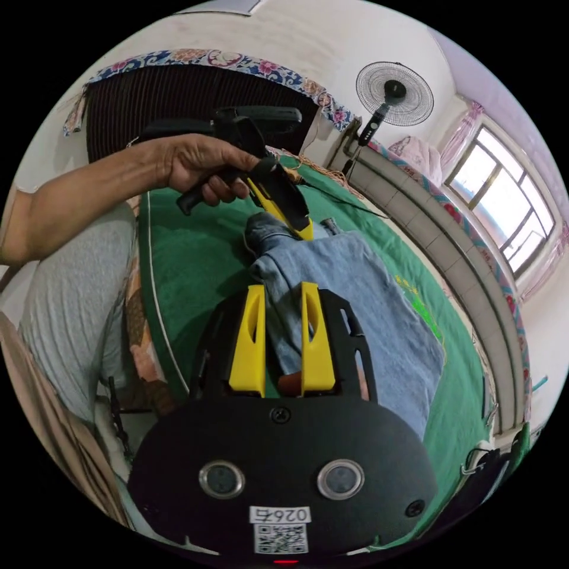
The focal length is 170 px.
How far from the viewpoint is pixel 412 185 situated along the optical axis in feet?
3.456

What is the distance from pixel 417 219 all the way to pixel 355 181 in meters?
0.732

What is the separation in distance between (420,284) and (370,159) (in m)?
1.466

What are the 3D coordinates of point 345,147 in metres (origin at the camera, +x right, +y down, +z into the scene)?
(0.645, -1.520, 1.355)

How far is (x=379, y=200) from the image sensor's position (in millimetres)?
1346

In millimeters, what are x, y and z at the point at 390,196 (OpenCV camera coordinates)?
(985, -868, 1254)

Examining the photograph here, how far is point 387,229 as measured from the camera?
2.155ft

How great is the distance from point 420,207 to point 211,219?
1649 mm

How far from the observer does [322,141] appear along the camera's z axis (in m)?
1.255

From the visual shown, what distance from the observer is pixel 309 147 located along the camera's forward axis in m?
1.258

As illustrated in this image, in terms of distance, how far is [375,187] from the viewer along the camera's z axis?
1320 mm

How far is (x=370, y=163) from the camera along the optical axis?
4.078 ft

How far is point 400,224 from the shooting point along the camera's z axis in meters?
1.287

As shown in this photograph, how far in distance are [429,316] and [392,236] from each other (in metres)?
0.385

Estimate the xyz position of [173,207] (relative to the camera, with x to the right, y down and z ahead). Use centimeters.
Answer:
(-24.8, -17.7, 29.2)

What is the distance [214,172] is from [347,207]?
2.066 ft

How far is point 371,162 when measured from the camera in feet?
4.019
